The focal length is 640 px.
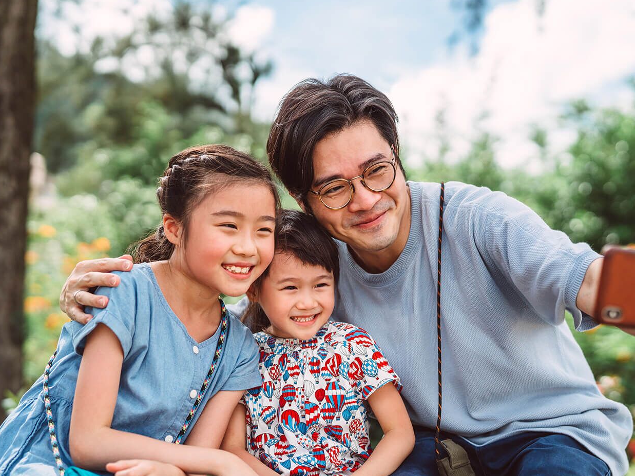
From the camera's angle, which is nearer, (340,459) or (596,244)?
(340,459)

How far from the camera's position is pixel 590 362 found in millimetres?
4344

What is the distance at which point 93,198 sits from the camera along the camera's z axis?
6317 mm

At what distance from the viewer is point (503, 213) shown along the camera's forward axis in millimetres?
1984

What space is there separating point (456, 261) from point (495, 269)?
0.13 meters

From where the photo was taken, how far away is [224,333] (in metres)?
2.02

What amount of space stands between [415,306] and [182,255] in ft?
2.64

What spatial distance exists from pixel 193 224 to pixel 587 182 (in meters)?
4.22

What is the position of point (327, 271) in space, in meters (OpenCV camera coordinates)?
(0.03, 0.11, 2.16)

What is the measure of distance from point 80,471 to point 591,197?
184 inches

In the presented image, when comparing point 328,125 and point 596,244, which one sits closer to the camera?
point 328,125

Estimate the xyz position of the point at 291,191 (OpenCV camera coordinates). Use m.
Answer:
(-0.09, -0.17, 2.29)

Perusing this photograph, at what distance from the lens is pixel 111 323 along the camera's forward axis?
170 centimetres

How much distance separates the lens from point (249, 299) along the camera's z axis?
230 cm

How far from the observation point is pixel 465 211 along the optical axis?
6.90 ft

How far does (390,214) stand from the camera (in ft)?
7.04

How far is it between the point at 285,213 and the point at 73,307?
778 mm

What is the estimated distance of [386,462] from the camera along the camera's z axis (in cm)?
196

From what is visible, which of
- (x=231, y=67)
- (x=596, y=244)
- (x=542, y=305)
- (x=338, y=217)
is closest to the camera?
(x=542, y=305)

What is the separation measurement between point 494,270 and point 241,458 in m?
1.00

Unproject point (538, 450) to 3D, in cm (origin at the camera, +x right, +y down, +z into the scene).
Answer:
(68, 65, 193)

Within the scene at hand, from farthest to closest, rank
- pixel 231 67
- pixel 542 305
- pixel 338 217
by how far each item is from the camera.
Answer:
pixel 231 67, pixel 338 217, pixel 542 305

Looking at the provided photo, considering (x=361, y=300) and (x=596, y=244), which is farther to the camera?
(x=596, y=244)
